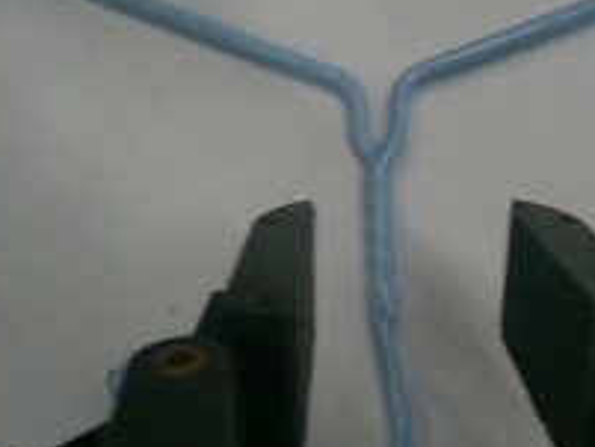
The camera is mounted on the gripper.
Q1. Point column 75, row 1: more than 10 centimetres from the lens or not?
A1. Yep.

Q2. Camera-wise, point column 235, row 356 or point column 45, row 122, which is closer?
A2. Point column 235, row 356.

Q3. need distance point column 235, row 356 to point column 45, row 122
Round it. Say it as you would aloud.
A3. Ten centimetres.

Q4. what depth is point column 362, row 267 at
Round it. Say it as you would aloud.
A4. Thirteen centimetres.

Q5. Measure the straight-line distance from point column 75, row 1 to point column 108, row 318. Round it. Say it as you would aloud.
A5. Eight centimetres.

